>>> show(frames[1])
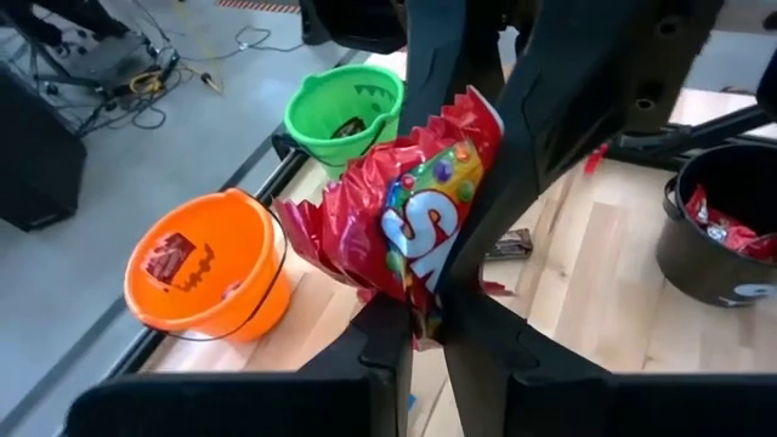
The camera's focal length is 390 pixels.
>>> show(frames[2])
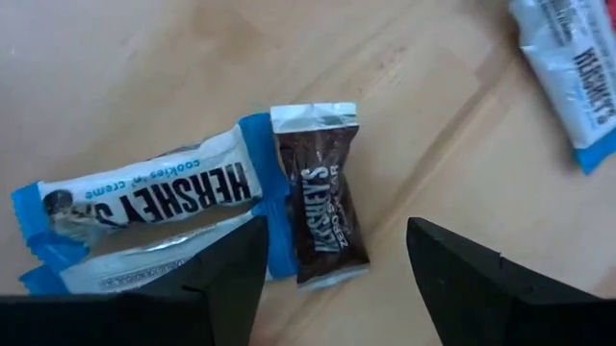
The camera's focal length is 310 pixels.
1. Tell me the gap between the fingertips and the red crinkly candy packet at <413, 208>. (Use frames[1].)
I estimate 4 centimetres.
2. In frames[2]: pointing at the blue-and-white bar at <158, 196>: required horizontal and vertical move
Roughly 6 centimetres left and 1 centimetre up.
